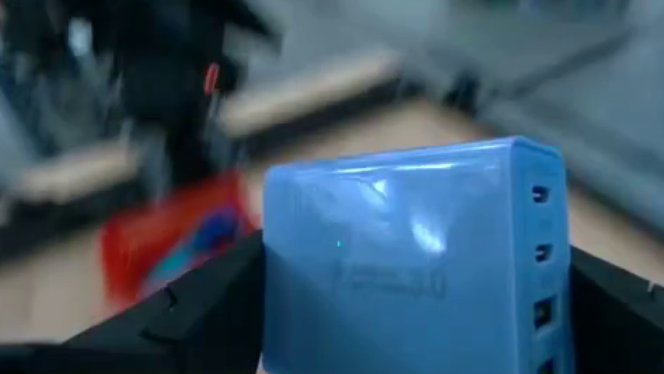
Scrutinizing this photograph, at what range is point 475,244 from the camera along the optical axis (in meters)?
0.070

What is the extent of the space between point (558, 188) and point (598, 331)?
2.4cm

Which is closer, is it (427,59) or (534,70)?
(534,70)

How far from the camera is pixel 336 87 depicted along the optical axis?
75.7cm

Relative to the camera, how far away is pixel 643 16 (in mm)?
2740

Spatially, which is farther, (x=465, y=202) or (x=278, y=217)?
(x=278, y=217)

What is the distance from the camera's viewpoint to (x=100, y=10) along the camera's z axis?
25.7 centimetres

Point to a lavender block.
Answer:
(418, 279)

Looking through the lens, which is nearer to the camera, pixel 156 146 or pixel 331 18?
pixel 156 146

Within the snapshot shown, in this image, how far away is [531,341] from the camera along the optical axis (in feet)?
0.220

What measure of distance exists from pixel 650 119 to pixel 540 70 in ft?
2.089

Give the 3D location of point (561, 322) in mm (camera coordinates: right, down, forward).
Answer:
(39, 23, 75)

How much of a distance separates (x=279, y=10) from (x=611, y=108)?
2.523 m

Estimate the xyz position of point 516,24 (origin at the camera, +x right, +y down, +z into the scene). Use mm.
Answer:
(1207, -1065, 2867)

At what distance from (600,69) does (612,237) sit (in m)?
2.313

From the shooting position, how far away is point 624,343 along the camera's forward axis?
0.067m

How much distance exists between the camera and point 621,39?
2.546 meters

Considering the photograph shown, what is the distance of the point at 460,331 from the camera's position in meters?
0.070
